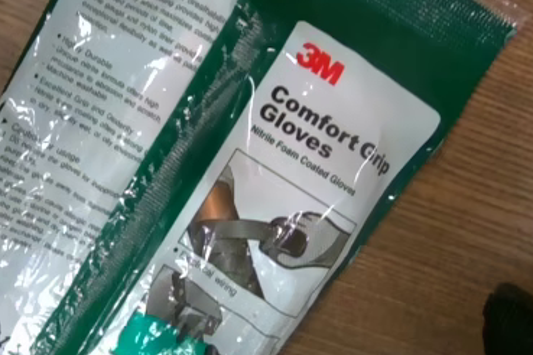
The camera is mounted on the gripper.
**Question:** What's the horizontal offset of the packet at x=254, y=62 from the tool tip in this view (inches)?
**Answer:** right: 0.2

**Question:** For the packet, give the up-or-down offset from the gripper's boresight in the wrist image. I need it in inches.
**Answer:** up: 1.2

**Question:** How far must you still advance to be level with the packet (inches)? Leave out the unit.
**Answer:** 3.1

